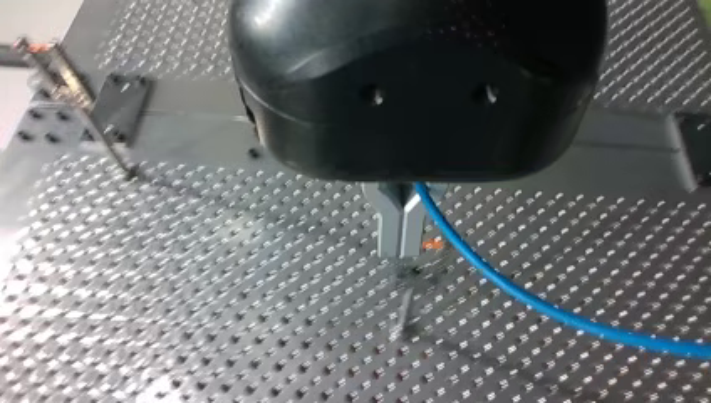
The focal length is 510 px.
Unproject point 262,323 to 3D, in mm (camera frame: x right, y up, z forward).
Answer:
(-83, -94, 436)

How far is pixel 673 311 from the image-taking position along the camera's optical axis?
44.4 centimetres

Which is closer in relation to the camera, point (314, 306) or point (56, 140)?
point (314, 306)

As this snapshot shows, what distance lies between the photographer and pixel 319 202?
1.638 feet

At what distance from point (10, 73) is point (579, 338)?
70.0 cm

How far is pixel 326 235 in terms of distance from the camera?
18.90 inches

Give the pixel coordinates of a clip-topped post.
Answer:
[51, 59]

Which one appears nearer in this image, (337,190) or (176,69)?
(337,190)

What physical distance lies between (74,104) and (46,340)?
19.6cm

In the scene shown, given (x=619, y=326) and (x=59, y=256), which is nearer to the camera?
(x=619, y=326)

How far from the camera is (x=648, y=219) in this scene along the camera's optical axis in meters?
0.494

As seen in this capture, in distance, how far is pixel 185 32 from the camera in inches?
24.39

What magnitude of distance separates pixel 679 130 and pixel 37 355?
65.3 centimetres

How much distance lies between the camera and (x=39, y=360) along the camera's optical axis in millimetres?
418

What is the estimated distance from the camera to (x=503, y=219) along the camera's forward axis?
1.617ft

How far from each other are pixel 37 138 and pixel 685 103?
27.69 inches

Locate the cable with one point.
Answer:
[537, 306]

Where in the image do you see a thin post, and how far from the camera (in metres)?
(408,306), 0.379 metres

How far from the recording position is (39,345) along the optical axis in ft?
1.393

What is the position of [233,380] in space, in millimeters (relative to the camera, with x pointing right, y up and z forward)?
(-101, -135, 411)
